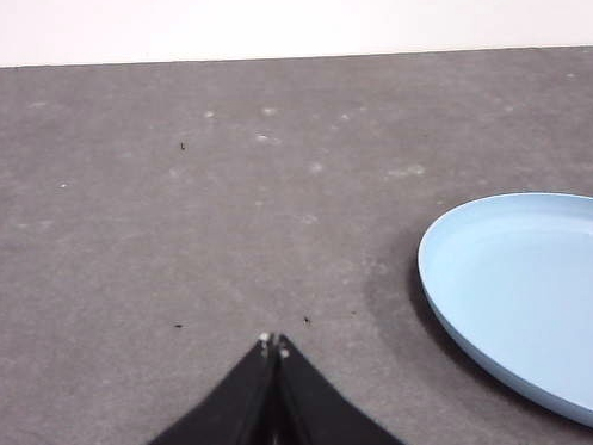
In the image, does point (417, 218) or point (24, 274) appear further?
point (417, 218)

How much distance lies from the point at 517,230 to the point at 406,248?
0.08 meters

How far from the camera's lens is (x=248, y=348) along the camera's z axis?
287mm

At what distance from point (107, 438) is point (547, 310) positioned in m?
0.24

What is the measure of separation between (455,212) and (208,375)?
19.5 cm

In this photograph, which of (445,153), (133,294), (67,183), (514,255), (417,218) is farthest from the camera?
(445,153)

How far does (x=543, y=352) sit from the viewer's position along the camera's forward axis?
0.941ft

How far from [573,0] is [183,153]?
614mm

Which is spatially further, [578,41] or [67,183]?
[578,41]

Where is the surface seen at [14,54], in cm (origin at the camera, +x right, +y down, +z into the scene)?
(-35.9, -21.5, 69.0)

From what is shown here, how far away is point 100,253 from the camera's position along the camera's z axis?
1.166ft

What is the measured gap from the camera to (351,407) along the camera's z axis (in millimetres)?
93

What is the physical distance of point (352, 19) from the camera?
29.21 inches

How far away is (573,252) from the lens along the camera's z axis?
0.36 metres

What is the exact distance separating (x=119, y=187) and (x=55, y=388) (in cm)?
20.5

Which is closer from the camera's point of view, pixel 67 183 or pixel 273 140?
pixel 67 183

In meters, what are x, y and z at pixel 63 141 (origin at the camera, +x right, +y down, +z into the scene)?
(-0.218, -0.076, 0.504)

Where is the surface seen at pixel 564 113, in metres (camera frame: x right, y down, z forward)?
(0.279, -0.113, 0.585)

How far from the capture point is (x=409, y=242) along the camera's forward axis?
378 millimetres

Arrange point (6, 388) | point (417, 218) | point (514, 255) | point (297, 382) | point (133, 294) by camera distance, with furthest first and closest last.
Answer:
point (417, 218)
point (514, 255)
point (133, 294)
point (6, 388)
point (297, 382)

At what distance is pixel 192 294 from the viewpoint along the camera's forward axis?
1.062ft

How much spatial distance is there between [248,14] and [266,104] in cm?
18.7

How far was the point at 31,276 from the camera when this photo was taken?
13.12 inches
